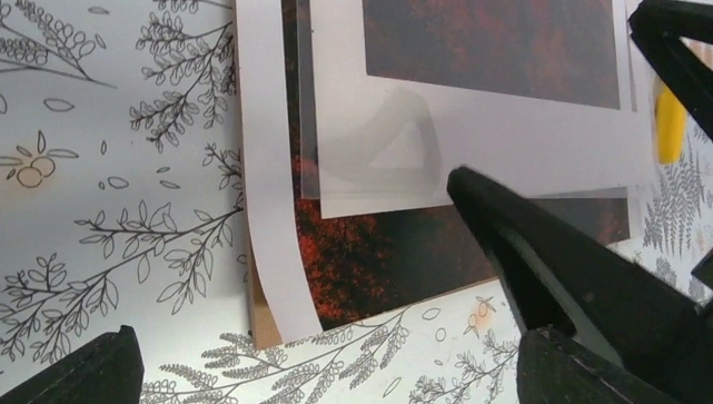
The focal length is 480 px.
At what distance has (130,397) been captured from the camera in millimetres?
90

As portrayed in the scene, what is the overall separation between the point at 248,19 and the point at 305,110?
0.033 meters

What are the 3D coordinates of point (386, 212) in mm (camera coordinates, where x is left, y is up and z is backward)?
(-11, -4, -181)

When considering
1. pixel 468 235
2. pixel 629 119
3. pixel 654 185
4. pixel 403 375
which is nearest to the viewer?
pixel 403 375

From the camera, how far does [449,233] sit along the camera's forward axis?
20.6cm

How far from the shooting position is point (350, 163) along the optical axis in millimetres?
169

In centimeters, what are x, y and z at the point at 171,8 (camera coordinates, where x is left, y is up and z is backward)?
(5.3, 5.5, -13.1)

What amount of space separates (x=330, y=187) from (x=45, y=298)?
8.9 centimetres

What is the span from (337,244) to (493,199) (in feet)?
0.171

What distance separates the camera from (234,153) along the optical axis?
0.472ft

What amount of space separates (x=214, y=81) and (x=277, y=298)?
6.8cm

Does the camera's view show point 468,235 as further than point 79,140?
Yes

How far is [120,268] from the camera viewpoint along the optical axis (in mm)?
122

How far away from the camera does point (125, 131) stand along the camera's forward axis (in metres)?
0.122

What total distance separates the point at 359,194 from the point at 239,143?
4.8 cm

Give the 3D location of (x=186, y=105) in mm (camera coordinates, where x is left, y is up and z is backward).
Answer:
(49, 28, -134)

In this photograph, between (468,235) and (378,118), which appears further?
(468,235)

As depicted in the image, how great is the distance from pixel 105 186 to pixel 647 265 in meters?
0.376

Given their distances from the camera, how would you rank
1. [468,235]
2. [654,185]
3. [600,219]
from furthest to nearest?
[654,185] → [600,219] → [468,235]

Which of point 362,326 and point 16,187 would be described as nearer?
point 16,187

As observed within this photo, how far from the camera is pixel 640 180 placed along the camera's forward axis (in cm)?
35.1

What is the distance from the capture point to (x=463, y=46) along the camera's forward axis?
0.703ft

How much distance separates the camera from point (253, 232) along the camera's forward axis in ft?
0.467
